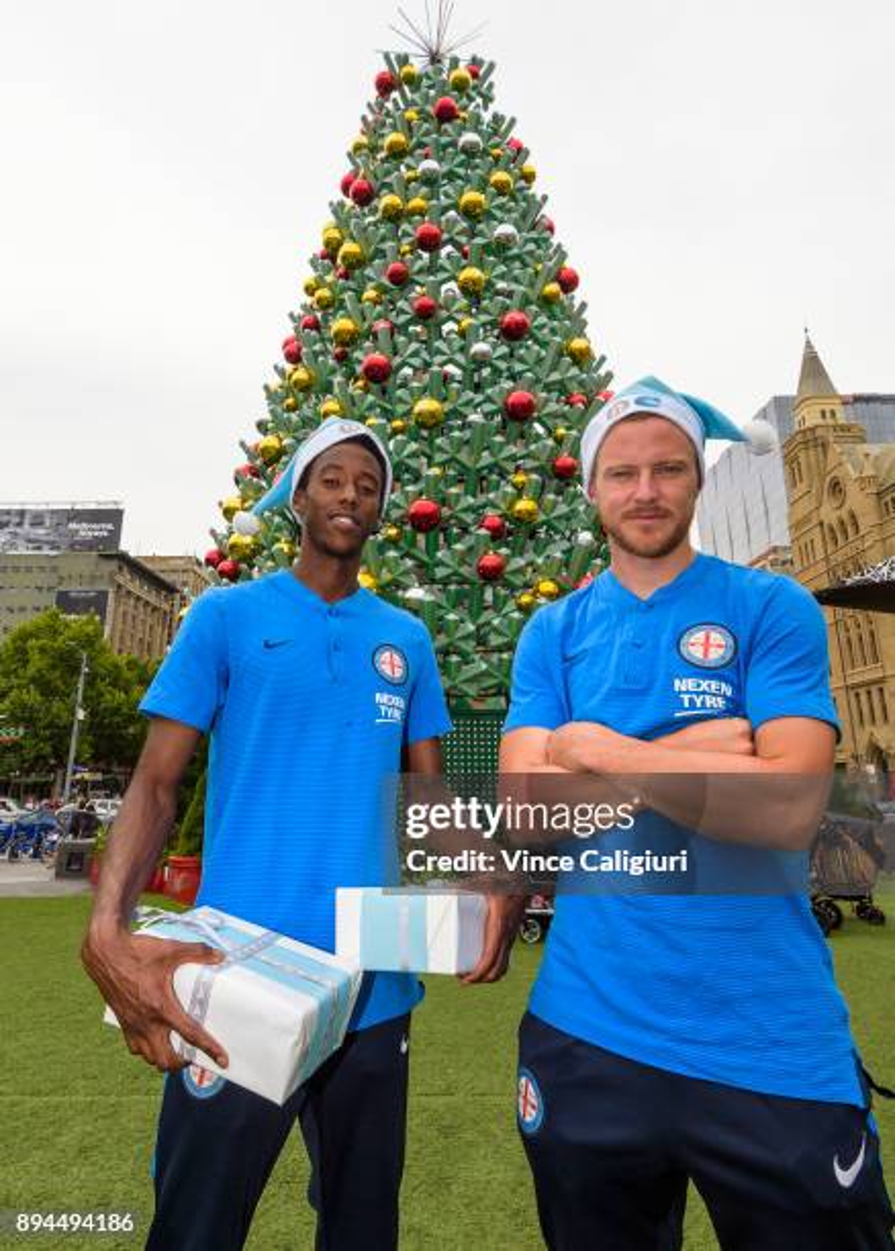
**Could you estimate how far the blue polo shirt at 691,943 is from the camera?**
About 1149 millimeters from the camera.

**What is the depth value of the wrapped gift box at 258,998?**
1018 millimeters from the camera.

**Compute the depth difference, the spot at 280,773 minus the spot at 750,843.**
by 329 millimeters

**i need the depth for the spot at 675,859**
The spot at 675,859 sits about 1155 millimeters away.

